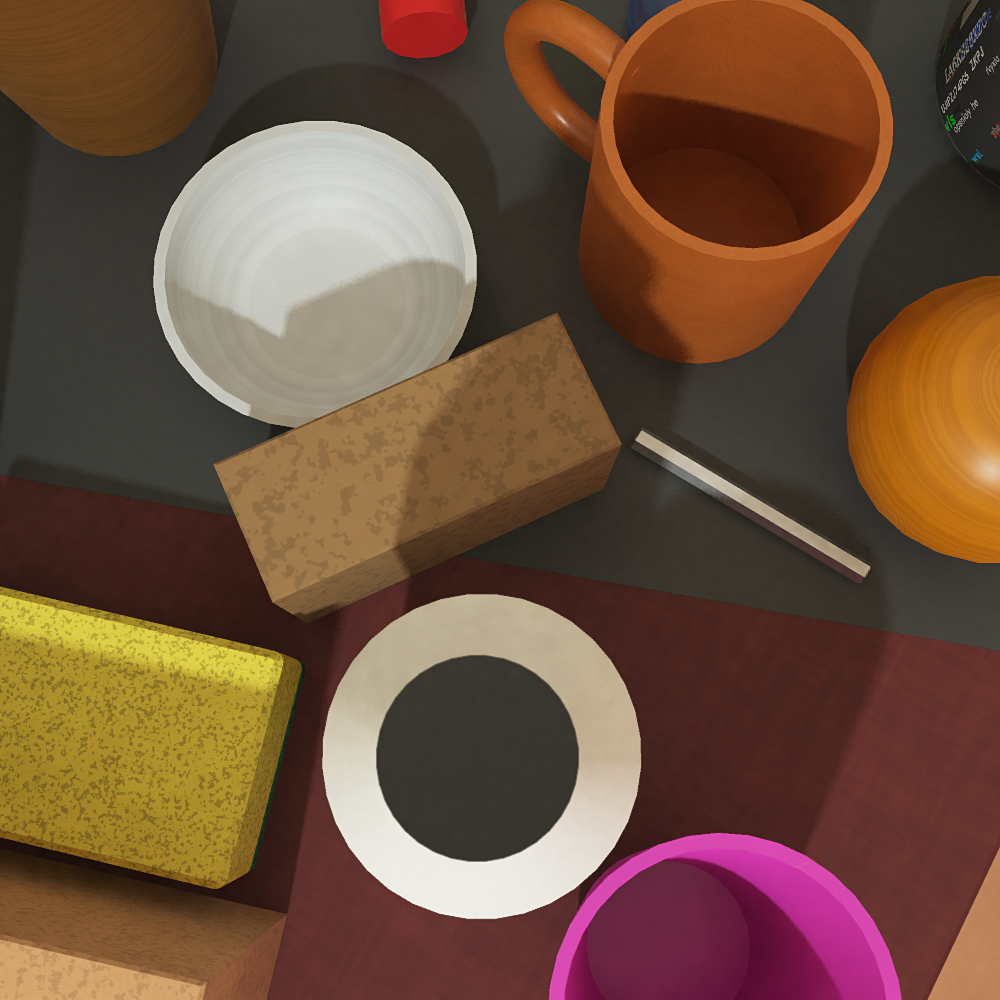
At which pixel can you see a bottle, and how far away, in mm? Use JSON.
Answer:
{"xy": [481, 756], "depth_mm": 189}

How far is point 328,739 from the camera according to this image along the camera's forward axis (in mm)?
236

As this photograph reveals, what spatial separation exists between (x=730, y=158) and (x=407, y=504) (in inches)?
6.04

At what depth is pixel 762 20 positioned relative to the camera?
12.14 inches

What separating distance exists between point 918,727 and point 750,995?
0.279 feet

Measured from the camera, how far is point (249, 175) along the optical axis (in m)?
0.36

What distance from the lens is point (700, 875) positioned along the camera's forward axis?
34.0 cm

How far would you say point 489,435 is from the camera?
0.31 m

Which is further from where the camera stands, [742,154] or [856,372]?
[742,154]

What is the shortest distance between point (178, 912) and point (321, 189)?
0.20m

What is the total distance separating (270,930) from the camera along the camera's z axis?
0.32m

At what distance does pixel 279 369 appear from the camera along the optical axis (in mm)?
363

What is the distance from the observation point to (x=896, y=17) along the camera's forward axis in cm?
38.9

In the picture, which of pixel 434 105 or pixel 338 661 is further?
pixel 434 105

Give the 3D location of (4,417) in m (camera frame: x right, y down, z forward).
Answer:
(-0.141, -0.024, 0.366)

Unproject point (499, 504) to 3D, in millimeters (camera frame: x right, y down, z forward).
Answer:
(0, 1, 310)

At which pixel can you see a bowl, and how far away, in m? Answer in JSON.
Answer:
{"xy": [313, 270], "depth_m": 0.370}

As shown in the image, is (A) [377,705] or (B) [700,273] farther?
(B) [700,273]

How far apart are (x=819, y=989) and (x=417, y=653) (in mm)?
135
